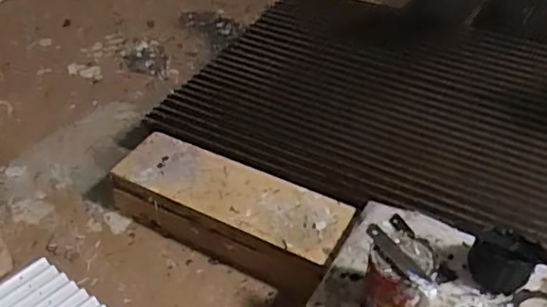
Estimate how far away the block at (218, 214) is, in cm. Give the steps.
Edges: (111, 169), (333, 254)
Real size ≈ 30.7 cm
Size in pixels = √((333 - 111)² + (254 - 169)²) = 238 px
Focal length ≈ 560 px
Distance from the camera = focal length · real size / size in pixels = 560 · 30.7 / 238 = 72.2 cm
